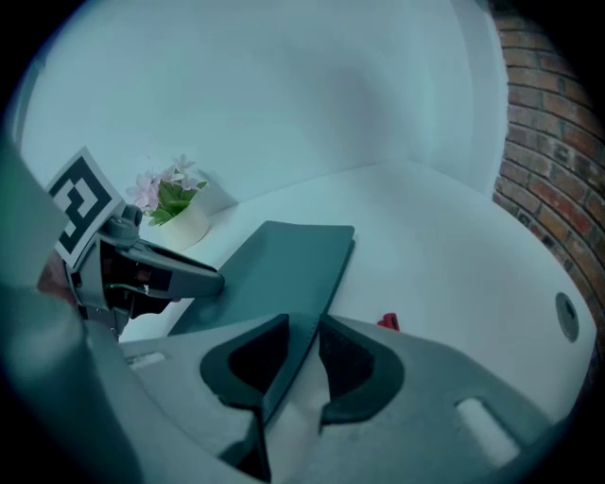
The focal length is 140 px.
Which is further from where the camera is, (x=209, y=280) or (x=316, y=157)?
(x=316, y=157)

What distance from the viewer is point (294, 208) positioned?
28.3cm

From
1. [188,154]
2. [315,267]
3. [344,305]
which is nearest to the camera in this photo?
[344,305]

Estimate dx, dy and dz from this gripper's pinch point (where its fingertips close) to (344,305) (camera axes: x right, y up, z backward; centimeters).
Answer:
(4.5, -0.7, -1.7)

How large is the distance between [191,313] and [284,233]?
6.29 inches

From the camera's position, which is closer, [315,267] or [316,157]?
[315,267]

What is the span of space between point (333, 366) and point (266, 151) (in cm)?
41.8

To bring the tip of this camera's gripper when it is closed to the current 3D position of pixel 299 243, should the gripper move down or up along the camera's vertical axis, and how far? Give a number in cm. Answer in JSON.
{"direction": "up", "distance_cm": 5.0}

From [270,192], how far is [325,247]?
0.298m

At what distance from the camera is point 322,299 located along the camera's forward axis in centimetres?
12.7

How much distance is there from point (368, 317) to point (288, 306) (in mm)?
73

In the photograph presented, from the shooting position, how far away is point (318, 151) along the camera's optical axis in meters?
0.341

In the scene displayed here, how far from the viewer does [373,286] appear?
12.8 cm

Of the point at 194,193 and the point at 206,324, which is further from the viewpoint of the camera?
the point at 194,193

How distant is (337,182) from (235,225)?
255 mm

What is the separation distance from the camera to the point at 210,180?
0.347 metres

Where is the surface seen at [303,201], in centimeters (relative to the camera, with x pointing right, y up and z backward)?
(0.1, 8.2, -29.3)

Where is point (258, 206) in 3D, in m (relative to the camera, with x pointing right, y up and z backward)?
(-0.111, 0.085, -0.339)

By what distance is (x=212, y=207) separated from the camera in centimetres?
39.9

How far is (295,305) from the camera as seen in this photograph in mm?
128

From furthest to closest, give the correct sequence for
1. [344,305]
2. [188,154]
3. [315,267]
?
[188,154], [315,267], [344,305]

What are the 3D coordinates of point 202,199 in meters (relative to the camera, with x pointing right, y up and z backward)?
(-0.309, 0.126, -0.378)

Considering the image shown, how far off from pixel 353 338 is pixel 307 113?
0.419 meters

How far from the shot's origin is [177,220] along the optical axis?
25.7cm

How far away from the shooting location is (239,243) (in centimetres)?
24.3

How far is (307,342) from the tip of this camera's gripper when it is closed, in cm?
3.7

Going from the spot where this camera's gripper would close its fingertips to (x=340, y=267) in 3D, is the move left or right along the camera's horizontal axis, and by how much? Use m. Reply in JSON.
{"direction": "right", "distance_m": 0.045}
